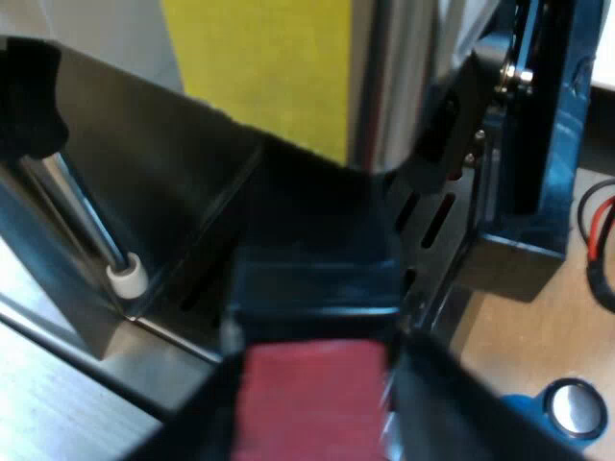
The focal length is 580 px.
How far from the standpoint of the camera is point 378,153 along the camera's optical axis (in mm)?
78

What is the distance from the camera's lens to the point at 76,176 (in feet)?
0.613

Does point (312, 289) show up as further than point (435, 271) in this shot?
No

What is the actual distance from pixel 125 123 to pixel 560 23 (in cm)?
14.2

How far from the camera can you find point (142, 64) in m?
0.087

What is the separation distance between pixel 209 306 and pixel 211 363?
0.088ft

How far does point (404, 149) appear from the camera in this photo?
3.13 inches

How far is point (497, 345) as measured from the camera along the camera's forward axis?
305 millimetres

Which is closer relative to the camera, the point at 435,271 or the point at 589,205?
the point at 435,271

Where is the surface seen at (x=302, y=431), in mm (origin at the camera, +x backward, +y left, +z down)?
(-87, 2, 28)

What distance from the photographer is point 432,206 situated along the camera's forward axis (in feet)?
0.949

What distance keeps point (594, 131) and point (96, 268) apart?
0.319 meters

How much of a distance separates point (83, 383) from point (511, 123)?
0.637ft

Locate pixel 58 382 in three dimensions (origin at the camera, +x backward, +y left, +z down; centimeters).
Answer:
(-24.2, 10.6, 5.7)

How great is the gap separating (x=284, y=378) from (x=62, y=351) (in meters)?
0.194

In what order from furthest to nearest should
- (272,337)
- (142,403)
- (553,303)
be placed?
1. (553,303)
2. (142,403)
3. (272,337)

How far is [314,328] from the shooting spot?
0.098 meters

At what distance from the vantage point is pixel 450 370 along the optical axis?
9.6 centimetres

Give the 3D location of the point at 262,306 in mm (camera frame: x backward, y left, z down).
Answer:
(-97, 9, 10)

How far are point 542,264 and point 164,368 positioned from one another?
0.169 m

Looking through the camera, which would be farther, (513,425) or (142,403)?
(142,403)

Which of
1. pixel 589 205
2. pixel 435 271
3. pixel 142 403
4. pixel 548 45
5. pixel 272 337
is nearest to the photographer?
pixel 272 337

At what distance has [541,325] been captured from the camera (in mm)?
312
